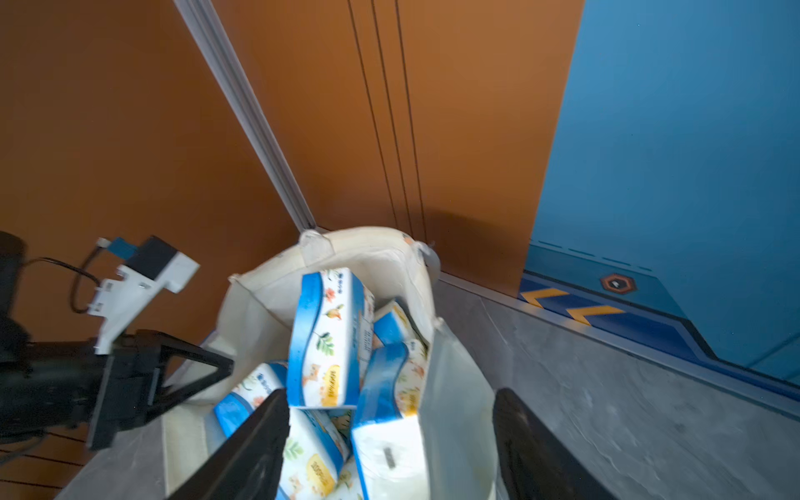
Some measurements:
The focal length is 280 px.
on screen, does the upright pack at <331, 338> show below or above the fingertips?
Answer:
In the 2D image, the upright pack at <331, 338> is above the fingertips.
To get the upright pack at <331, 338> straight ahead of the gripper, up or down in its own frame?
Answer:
Move the gripper down.
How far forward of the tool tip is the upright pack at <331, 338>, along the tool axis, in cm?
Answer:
The upright pack at <331, 338> is 15.4 centimeters ahead.
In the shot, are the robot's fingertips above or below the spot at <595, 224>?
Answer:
The robot's fingertips appear below the spot at <595, 224> in the shot.
